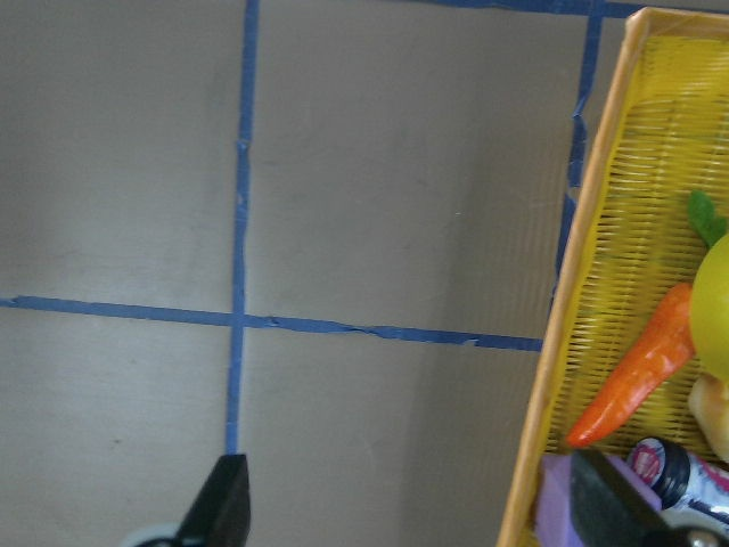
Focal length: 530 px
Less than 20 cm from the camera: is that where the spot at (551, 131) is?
No
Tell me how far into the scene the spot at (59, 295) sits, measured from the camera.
Approximately 40 cm
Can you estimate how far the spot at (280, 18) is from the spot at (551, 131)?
Approximately 20 cm
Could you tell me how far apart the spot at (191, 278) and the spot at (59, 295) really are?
Approximately 11 cm
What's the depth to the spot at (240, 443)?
Approximately 42 cm
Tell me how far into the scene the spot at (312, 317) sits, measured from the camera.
Approximately 40 cm
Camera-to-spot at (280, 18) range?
Approximately 36 cm
